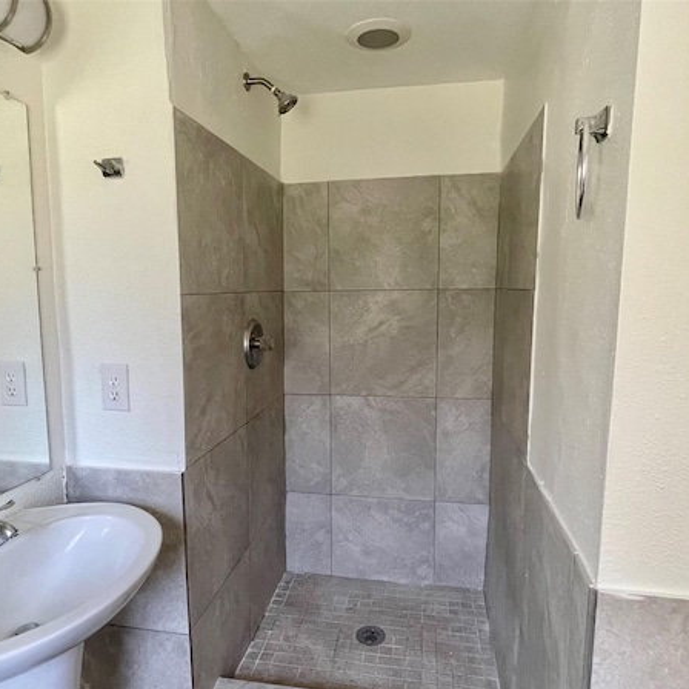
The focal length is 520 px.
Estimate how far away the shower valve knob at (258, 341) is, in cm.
184.7
